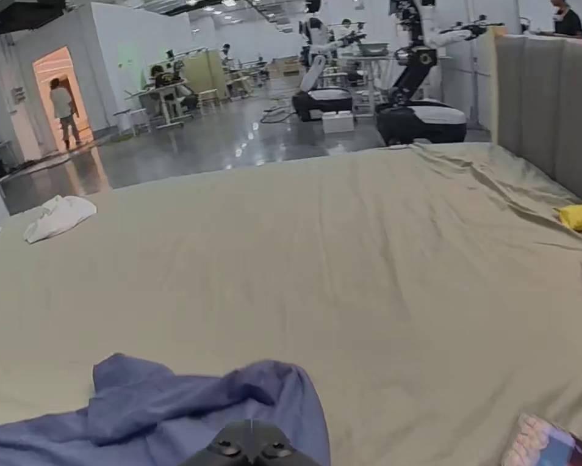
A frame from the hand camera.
If I'm looking through this camera, how far away is the spot at (388, 292) (mm)?
About 452 mm.

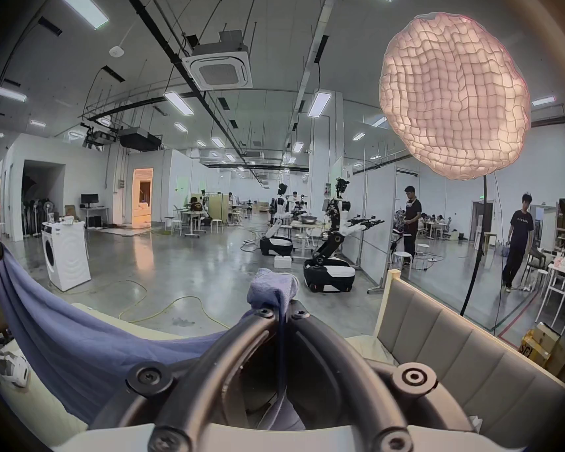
If I'm looking through this camera, how far away is the spot at (223, 280) (mm)?
About 2637 mm.

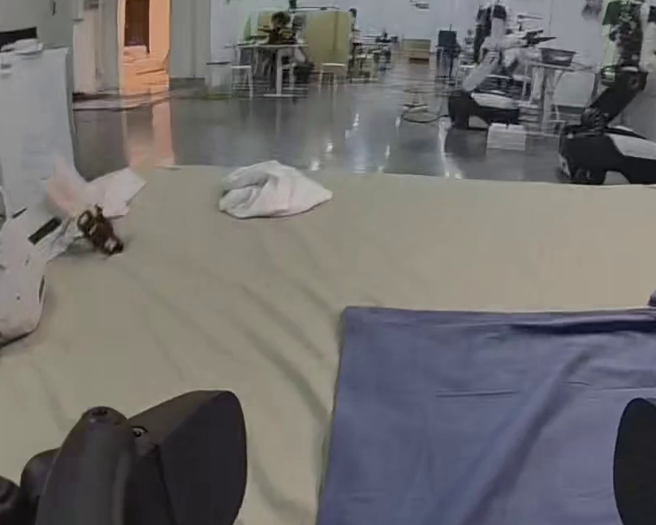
If I'm looking through this camera, how far away is the spot at (410, 181) (mm)?
About 1123 mm.

